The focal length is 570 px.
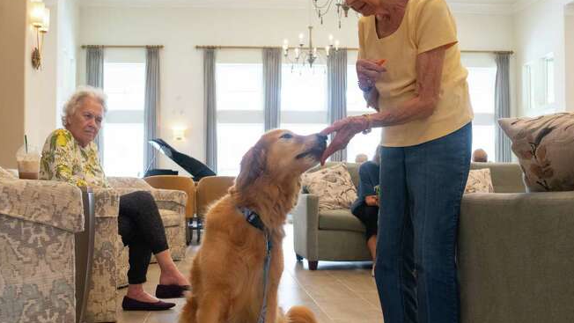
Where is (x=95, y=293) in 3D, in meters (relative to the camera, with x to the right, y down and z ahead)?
(-0.94, 0.65, 2.73)

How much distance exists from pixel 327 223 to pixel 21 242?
3.74 metres

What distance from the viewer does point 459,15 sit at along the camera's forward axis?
37.5 feet

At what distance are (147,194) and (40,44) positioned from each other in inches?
126

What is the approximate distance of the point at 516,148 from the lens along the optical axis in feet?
5.25

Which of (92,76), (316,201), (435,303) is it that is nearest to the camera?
(435,303)

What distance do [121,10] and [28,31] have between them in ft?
18.2

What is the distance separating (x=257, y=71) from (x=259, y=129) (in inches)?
43.6

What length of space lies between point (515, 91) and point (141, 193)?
1001 centimetres

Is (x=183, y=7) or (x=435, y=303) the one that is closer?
(x=435, y=303)

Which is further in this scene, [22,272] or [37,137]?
[37,137]

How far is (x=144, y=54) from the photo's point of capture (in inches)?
412

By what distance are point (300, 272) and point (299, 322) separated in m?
2.29

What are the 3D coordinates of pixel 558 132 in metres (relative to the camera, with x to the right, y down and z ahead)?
(0.66, -0.07, 1.47)

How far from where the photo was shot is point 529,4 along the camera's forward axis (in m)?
11.0

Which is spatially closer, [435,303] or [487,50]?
[435,303]

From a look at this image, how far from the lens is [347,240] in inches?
195

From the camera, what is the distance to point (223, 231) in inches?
74.9

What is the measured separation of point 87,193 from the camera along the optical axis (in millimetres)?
2281

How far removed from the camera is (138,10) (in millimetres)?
10499

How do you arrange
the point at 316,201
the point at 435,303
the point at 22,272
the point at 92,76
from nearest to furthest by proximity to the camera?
the point at 22,272
the point at 435,303
the point at 316,201
the point at 92,76

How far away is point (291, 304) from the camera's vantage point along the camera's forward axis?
133 inches

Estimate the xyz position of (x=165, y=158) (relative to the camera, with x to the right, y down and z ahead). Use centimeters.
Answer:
(-220, -5, 1027)
